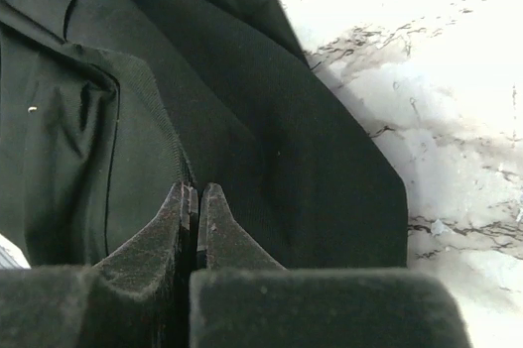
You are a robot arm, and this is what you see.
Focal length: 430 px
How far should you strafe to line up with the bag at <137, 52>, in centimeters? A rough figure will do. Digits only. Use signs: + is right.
-3
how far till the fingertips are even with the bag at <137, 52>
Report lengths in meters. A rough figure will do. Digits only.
0.08
